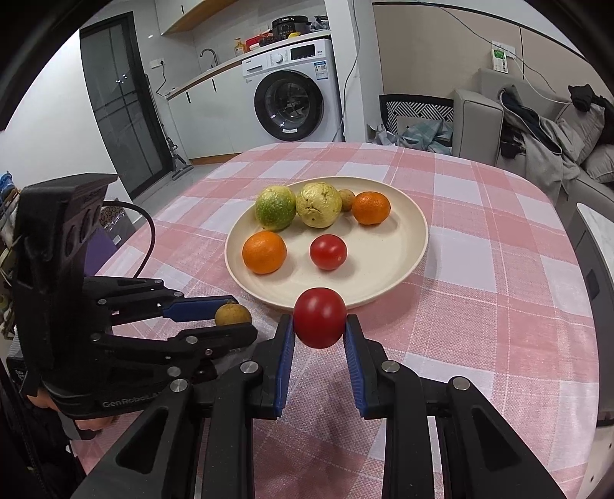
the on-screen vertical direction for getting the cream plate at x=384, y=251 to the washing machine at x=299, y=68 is up
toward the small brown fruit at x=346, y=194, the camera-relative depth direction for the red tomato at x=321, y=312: farther
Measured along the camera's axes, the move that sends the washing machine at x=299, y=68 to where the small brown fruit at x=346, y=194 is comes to 13.4cm right, 101.4cm down and 71.2cm back.
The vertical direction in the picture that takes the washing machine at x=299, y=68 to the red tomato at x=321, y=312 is down.
